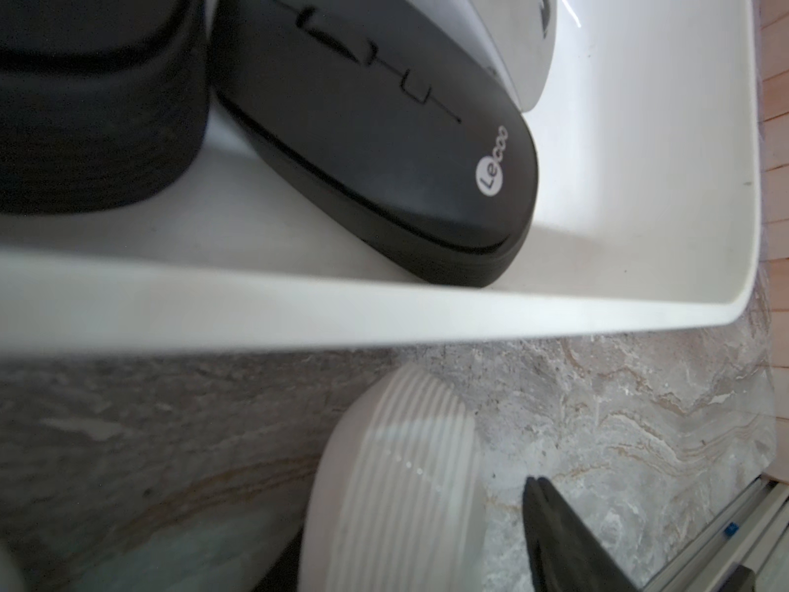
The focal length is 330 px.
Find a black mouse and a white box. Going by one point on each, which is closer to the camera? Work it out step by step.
Black mouse: at (369, 109), depth ≈ 7.3 cm
White box: at (645, 227), depth ≈ 14.1 cm
Compare the depths: 7.3 < 14.1
Answer: black mouse
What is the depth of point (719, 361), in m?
0.294
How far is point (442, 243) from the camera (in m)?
0.084
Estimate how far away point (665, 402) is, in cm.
22.5
